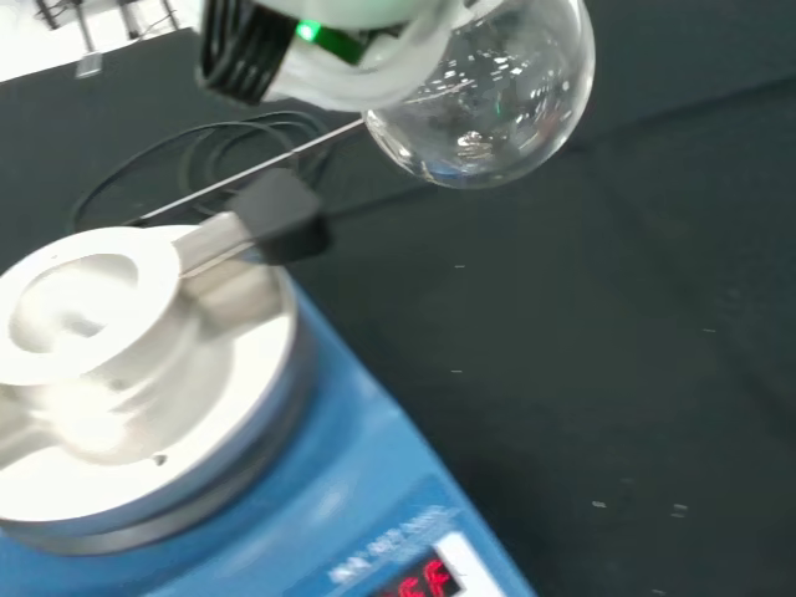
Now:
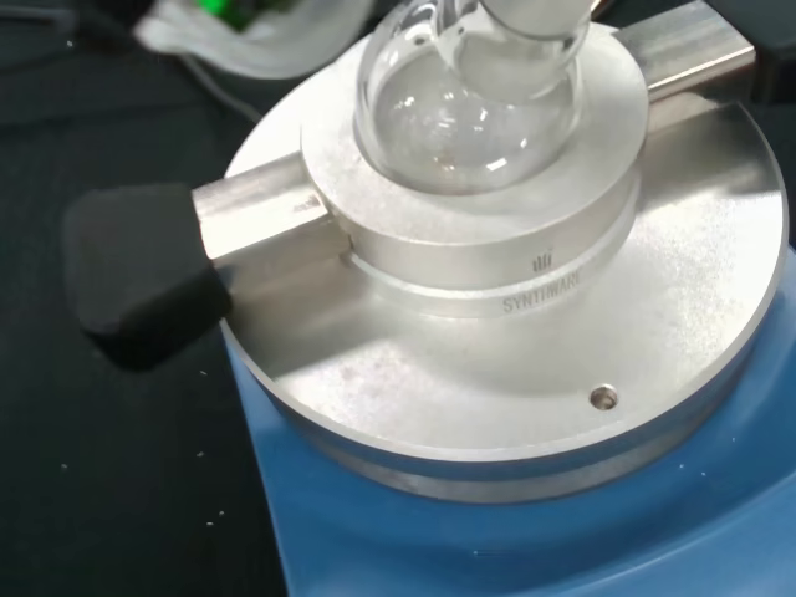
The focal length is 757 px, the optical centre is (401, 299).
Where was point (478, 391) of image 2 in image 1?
[90, 472]
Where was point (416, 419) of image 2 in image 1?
[49, 498]
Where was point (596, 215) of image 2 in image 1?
[148, 350]
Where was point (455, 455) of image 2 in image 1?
[70, 515]
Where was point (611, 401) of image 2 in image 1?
[165, 460]
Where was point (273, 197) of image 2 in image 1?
out of view
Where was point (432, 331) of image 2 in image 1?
[67, 441]
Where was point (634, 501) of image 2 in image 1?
[219, 528]
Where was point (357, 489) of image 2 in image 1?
[44, 562]
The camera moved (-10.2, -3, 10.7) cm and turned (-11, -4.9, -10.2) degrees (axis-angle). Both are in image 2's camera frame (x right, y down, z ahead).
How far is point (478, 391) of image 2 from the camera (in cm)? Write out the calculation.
In image 1: (90, 472)
Lens distortion: small
Without the rotation = (90, 472) rotated by (11, 4.9, 10.2) degrees = (156, 272)
Parallax in x = 156 - 478 = -322 px
Pixels from centre = 156 - 401 = -245 px
Depth = (focal length * move right - pixels from centre * move ahead) / parallax = (757 * (-10.2) - (-245) * 10.7) / (-322) = (-7721.4 - (-2621.5)) / (-322) = -5099.9 / (-322) = 15.8 cm
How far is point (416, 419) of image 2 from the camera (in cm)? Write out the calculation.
In image 1: (49, 498)
Lens distortion: small
Without the rotation = (49, 498) rotated by (11, 4.9, 10.2) degrees = (117, 289)
Parallax in x = 117 - 416 = -299 px
Pixels from centre = 117 - 401 = -284 px
Depth = (focal length * move right - pixels from centre * move ahead) / parallax = (757 * (-10.2) - (-284) * 10.7) / (-299) = (-7721.4 - (-3038.8)) / (-299) = -4682.6 / (-299) = 15.7 cm
